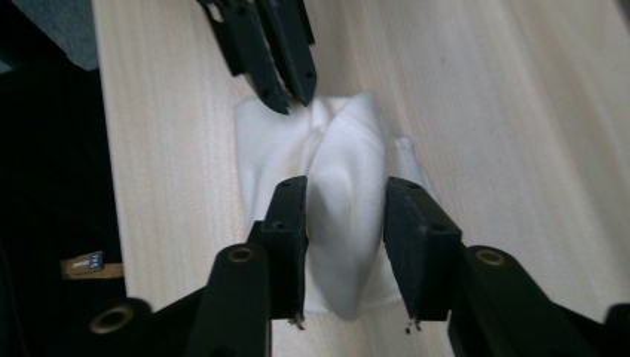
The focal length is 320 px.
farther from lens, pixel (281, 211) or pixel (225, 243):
Pixel (225, 243).
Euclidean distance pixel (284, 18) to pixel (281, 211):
6 cm.
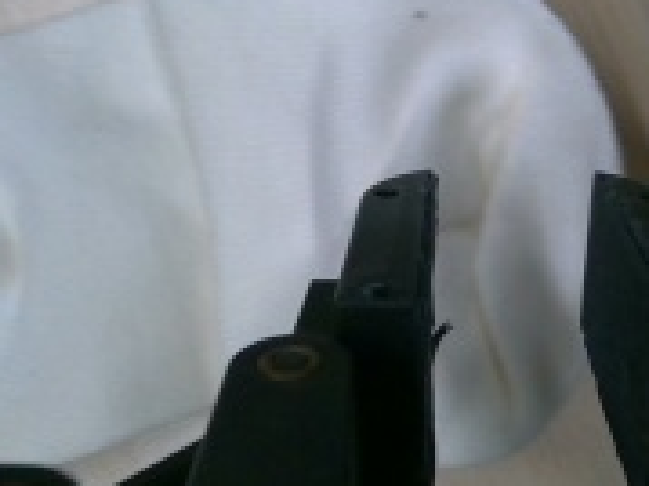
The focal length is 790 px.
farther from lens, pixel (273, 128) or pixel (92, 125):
Pixel (92, 125).
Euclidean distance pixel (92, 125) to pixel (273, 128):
4 cm.
